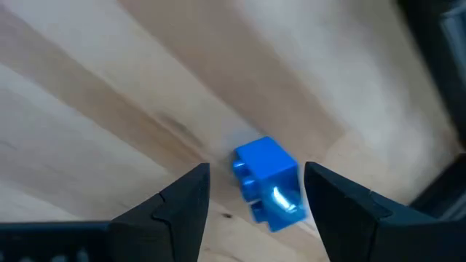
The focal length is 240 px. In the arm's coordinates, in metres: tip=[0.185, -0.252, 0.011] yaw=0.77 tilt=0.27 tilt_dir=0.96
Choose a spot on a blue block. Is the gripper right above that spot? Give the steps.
Blue block: at (264, 167)
Going straight down, the gripper lands at: (258, 171)
Gap right in the picture ≈ 0.002 m
Gap up in the picture ≈ 0.004 m
Picture right, in the arm's axes = (cos(yaw), sin(yaw)) = (cos(0.77), sin(0.77)) = (0.718, 0.696)
Picture up, in the arm's axes = (-sin(yaw), cos(yaw)) = (-0.696, 0.718)
Move = gap right × picture right + gap up × picture up = 0.002 × (0.718, 0.696) + 0.004 × (-0.696, 0.718) = (-0.001, 0.004) m
New position = tip + move = (0.185, -0.252) + (-0.001, 0.004) = (0.184, -0.248) m
Length of the move = √((-0.001)² + 0.004²) = 0.004 m
Lined up (within 0.02 m)? 0.004 < 0.02, so yes
